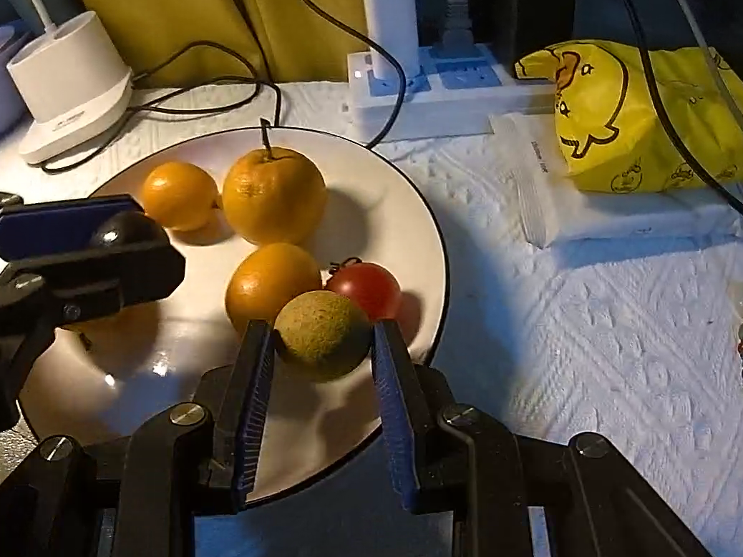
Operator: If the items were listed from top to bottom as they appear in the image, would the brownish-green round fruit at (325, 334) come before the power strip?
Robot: no
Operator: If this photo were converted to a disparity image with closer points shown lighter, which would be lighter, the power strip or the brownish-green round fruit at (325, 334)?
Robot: the brownish-green round fruit
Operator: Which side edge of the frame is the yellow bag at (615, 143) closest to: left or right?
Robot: right
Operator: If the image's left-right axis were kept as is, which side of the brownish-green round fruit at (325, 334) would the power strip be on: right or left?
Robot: right
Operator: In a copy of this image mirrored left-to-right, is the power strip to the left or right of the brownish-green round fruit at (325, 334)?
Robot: left
